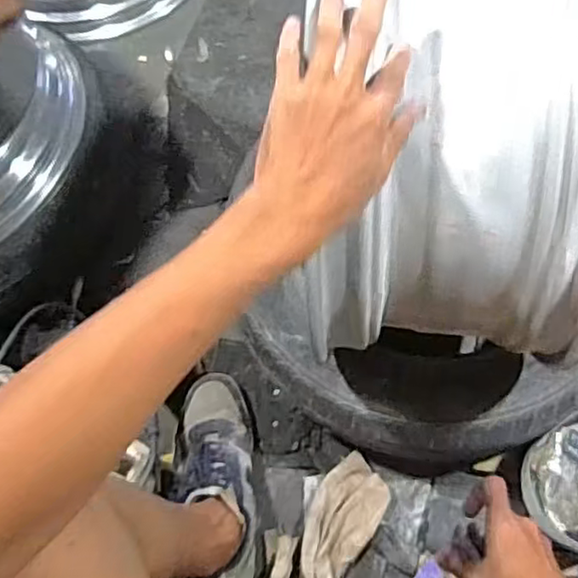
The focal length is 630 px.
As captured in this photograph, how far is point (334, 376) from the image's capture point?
0.72m

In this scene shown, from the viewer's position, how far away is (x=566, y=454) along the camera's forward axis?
760mm

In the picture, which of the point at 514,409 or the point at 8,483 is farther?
the point at 514,409

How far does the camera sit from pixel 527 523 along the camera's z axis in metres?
0.56

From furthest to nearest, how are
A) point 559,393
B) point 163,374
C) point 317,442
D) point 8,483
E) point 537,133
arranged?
point 317,442
point 559,393
point 537,133
point 163,374
point 8,483

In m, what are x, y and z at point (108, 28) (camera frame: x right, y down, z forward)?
(-0.354, -0.516, 1.250)

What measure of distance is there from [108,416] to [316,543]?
0.53 meters

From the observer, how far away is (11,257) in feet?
2.96

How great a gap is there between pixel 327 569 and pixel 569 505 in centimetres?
29.5

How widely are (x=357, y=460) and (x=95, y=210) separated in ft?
1.83

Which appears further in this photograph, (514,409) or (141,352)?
(514,409)

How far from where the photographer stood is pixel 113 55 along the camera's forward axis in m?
1.19

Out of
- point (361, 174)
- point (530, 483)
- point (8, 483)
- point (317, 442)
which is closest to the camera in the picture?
point (8, 483)

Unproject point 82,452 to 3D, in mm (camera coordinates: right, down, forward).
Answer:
(-100, 79, 336)

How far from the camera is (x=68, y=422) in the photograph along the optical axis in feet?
1.08

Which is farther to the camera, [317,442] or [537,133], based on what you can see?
[317,442]

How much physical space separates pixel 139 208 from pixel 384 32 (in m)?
0.67

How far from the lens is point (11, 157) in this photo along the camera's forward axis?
33.55 inches

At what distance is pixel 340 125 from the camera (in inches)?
15.36

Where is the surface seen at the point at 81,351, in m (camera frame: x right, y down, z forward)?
(-0.104, 0.030, 0.342)

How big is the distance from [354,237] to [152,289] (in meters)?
0.17

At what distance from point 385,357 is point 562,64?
1.306 ft

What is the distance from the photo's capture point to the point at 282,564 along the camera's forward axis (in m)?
0.79
